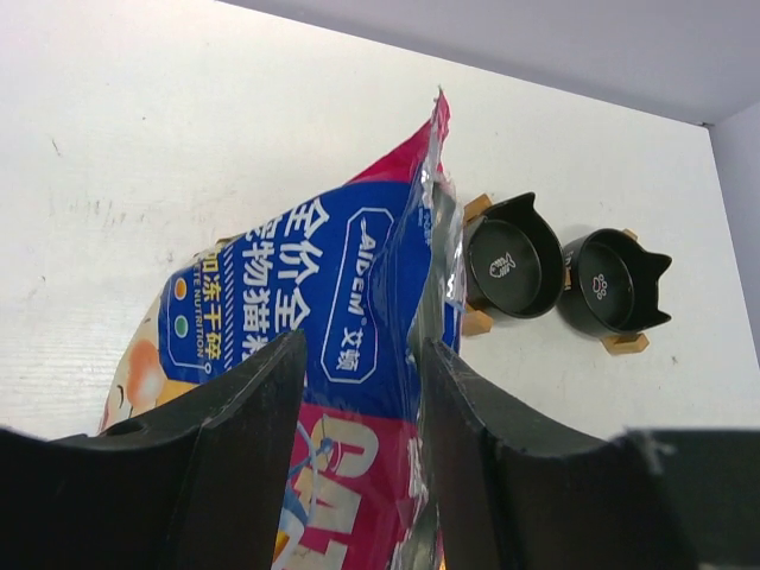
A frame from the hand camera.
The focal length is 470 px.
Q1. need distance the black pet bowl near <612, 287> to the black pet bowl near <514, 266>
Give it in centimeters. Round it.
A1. 15 centimeters

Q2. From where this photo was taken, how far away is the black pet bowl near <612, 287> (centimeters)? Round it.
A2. 57 centimeters

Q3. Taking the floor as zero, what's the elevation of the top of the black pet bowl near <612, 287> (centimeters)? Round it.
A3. 6 centimeters

